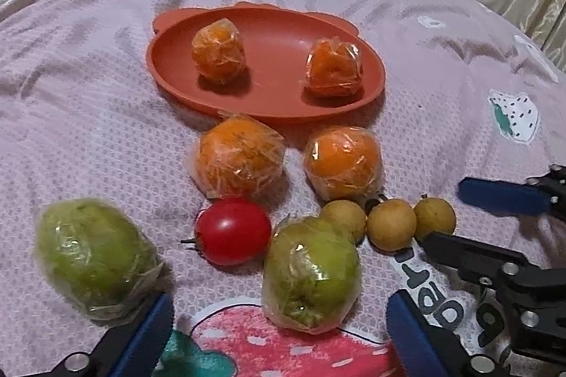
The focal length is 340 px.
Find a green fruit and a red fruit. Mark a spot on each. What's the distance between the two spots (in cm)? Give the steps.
Green fruit: at (89, 250), depth ≈ 10.5 cm
Red fruit: at (234, 231), depth ≈ 13.7 cm
Difference across the image ≈ 4.9 cm
Depth difference = 13.7 − 10.5 = 3.2 cm
Straight-line distance = √(difference across the image² + depth difference²) = √(4.9² + 3.2²) = 5.9 cm
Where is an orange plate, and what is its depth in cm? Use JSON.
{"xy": [279, 37], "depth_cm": 23.4}
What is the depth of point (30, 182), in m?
0.141
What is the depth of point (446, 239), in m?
0.146
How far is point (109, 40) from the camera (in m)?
0.197
